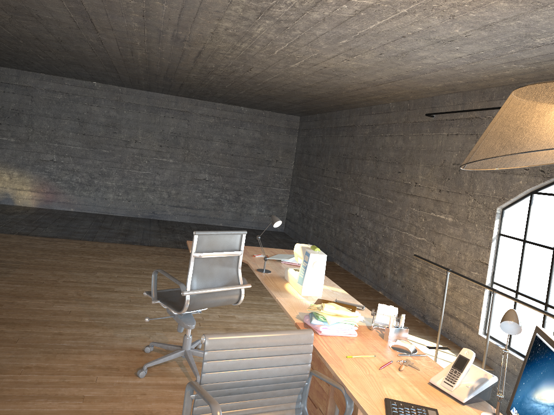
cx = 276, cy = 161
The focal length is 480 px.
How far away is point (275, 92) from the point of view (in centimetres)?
720

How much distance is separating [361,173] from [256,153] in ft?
11.9

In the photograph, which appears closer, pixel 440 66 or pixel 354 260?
pixel 440 66

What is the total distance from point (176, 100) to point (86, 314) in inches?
252

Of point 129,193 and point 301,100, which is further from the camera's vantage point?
point 129,193

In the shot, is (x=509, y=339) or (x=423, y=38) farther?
(x=509, y=339)

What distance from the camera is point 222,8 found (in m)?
3.27

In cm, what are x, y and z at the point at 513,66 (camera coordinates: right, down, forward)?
(184, -74, 371)

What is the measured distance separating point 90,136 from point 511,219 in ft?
79.2

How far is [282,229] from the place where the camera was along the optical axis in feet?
34.8

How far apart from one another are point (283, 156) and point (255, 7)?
24.4 feet

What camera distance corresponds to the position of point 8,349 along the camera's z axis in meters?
3.26

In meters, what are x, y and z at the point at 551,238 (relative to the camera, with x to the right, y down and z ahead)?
(11.34, 3.21, 19.75)

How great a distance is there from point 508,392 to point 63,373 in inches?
135

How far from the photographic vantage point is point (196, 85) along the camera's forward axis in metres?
7.63

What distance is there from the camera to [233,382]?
1836 millimetres

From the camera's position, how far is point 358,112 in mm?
7598

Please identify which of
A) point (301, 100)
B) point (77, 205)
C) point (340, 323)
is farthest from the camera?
point (77, 205)

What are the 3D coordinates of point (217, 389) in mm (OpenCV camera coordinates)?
(-227, 868, 1815)

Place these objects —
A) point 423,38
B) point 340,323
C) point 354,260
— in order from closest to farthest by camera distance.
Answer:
point 340,323
point 423,38
point 354,260

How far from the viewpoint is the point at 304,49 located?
414 centimetres

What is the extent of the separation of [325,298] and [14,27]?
432 centimetres

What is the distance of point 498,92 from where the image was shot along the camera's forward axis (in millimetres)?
4536
